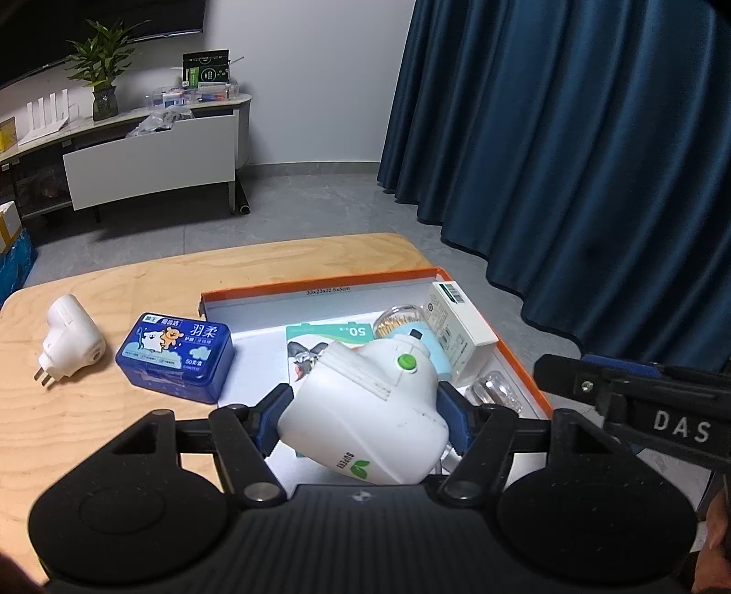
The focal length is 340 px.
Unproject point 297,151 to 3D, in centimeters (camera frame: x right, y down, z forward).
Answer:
(-31.8, -76.2, 146.5)

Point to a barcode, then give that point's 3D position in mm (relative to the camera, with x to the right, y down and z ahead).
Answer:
(454, 292), at (76, -17, 283)

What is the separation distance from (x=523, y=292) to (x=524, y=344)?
202mm

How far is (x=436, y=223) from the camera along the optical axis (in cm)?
137.2

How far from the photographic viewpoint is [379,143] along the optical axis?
1.578 metres

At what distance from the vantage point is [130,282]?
317 millimetres

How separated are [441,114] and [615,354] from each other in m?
1.052

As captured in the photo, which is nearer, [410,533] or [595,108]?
[410,533]

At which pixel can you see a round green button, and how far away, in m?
(407, 362), 0.127 m

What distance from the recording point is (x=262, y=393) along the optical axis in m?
0.248

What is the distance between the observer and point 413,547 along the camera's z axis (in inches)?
1.76

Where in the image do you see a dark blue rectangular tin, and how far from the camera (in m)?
[176, 357], 0.221 m

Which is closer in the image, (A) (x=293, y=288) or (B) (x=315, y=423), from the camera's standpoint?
(B) (x=315, y=423)

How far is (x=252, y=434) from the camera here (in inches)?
3.83

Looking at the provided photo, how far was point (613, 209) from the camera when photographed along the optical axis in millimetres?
671

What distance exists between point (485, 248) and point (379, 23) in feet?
3.642

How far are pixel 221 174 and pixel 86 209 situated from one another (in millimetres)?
815

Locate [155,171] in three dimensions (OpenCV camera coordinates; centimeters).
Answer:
(-65.6, -44.4, 85.8)

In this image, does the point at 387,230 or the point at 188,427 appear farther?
the point at 387,230

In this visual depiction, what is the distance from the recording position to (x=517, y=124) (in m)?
0.885

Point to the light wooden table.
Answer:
[114, 283]
